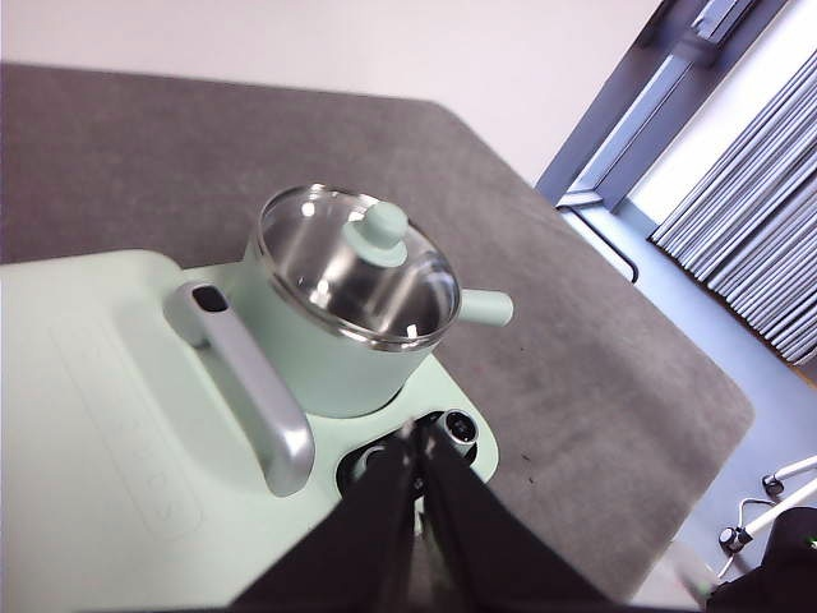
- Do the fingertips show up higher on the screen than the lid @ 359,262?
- No.
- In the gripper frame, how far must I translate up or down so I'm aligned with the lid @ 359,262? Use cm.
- Down: 3.8 cm.
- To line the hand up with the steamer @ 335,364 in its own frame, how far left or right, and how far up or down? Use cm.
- Left: 5.5 cm, down: 9.6 cm.
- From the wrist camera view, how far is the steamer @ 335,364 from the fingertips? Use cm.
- 25.8 cm.
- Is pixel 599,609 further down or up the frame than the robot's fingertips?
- Down.
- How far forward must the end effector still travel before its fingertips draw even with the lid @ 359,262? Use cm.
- 27.2 cm.
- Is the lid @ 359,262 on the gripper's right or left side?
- Left.
